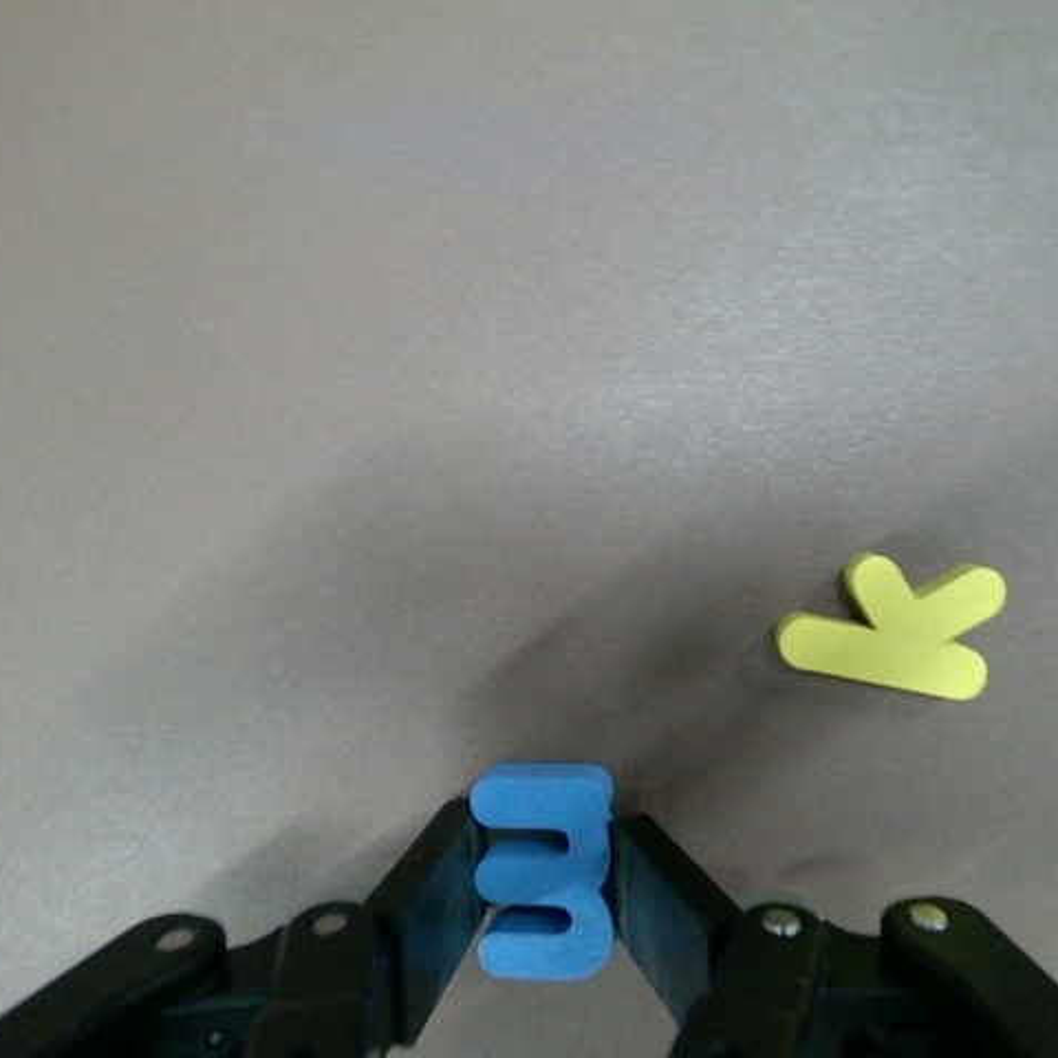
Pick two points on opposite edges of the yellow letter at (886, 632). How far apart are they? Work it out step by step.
Actual span ≈ 2.0 cm
Endpoints: (876, 686), (899, 569)
Span in the image = √((899 - 876)² + (686 - 569)²) = 119 px
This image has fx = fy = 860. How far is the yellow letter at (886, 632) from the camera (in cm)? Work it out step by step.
Distance = focal length × actual span / span in the image = 860 × 2.0 / 119 = 14.5 cm
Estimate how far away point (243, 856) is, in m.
0.157
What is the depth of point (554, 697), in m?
0.151
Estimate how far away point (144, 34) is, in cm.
15.2
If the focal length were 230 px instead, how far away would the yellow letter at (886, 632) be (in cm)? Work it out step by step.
Distance = focal length × actual span / span in the image = 230 × 2.0 / 119 = 3.9 cm
